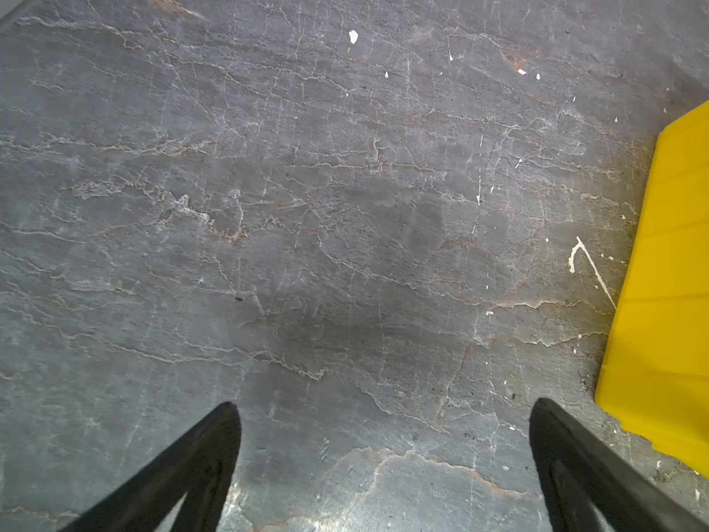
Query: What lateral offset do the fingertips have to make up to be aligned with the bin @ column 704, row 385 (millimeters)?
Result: Right: 141 millimetres.
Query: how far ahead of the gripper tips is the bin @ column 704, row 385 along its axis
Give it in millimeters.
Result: 30 millimetres.
